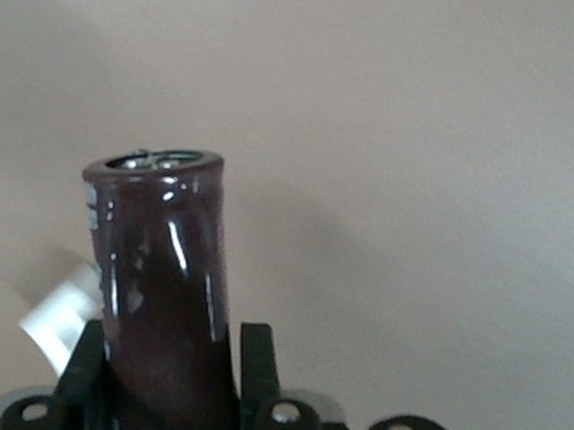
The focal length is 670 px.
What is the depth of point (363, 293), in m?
0.260
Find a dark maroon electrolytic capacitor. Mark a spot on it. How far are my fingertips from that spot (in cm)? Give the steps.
Where the fingertips would meet: pixel (176, 384), depth ≈ 16.4 cm
Dark maroon electrolytic capacitor: pixel (163, 299), depth ≈ 13.1 cm
Ahead = object depth − fingertip depth = 13.1 − 16.4 = -3.3 cm
Right of the fingertips ≈ 0.0 cm
Down from the fingertips ≈ -2.9 cm
Straight-line distance = √(ahead² + right² + down²) = √((-3.3)² + 0.0² + (-2.9)²) = 4.4 cm
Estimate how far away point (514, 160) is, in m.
0.250
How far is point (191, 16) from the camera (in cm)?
25.0
